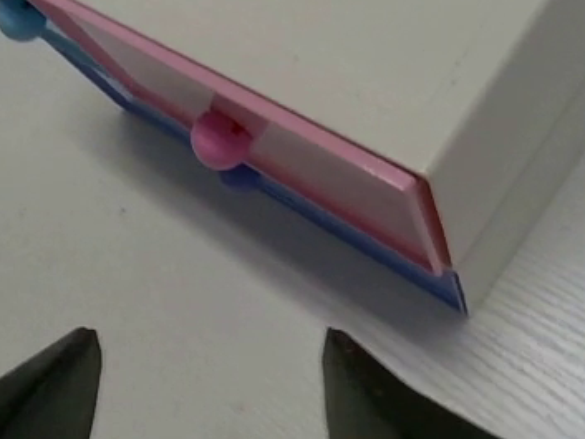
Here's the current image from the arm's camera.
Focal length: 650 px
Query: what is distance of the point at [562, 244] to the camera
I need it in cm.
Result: 28.2
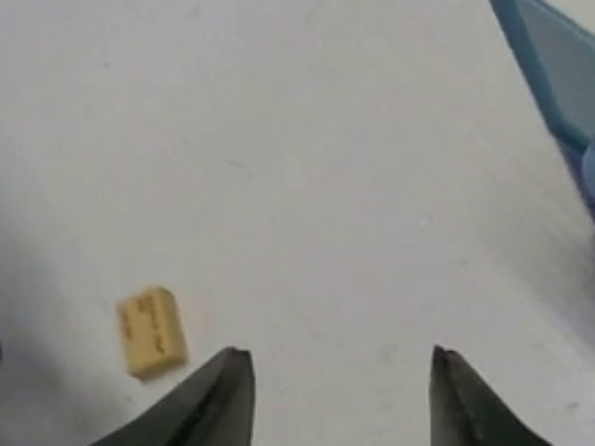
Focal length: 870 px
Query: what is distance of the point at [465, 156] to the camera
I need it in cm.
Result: 33.3
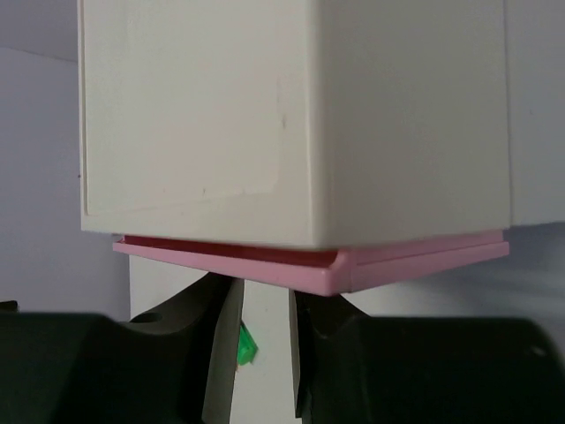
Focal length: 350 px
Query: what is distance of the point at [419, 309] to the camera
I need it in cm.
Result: 21.2
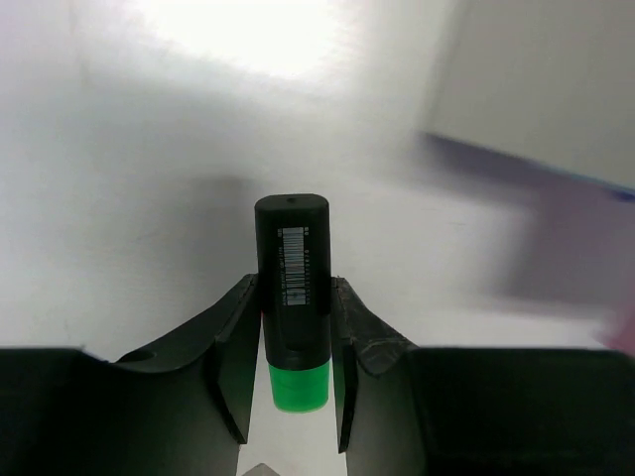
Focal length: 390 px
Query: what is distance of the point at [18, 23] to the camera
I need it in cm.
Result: 15.0
